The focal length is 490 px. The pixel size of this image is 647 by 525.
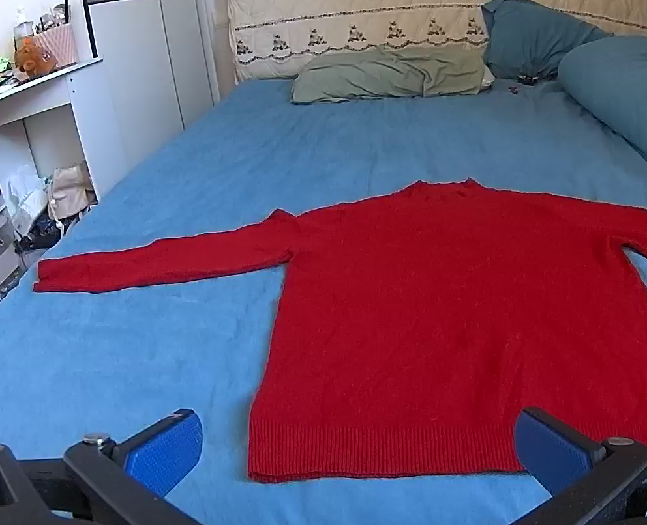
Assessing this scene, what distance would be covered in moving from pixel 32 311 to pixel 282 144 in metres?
0.673

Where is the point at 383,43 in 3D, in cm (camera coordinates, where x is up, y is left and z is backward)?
(84.5, -21.5, -173.1)

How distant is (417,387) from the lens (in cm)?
41.1

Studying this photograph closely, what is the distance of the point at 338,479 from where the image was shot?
1.136ft

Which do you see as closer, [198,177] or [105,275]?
[105,275]

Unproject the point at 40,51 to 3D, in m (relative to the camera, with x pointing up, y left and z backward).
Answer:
(0.574, 0.752, -1.052)

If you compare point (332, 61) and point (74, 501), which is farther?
point (332, 61)

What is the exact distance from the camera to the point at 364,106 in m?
1.337

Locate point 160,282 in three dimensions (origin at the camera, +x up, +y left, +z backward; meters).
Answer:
(-0.024, 0.221, -0.638)

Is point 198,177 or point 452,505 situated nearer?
point 452,505

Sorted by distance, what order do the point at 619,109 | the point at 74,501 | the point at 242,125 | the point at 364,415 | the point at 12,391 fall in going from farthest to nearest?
the point at 242,125, the point at 619,109, the point at 12,391, the point at 364,415, the point at 74,501

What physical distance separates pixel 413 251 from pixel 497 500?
359 mm

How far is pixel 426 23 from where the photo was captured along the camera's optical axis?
1.672 metres

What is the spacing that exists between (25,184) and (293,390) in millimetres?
1234

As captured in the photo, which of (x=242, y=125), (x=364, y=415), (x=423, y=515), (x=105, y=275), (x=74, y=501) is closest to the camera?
(x=74, y=501)

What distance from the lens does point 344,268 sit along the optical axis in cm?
60.0

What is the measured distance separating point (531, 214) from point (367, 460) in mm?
475

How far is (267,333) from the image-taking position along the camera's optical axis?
512 millimetres

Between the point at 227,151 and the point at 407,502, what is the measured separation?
94.5 centimetres

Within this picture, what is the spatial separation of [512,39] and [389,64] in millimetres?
495

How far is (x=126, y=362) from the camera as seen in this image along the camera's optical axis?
0.497 metres

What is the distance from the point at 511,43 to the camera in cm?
153.9

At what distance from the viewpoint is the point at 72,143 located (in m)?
1.233
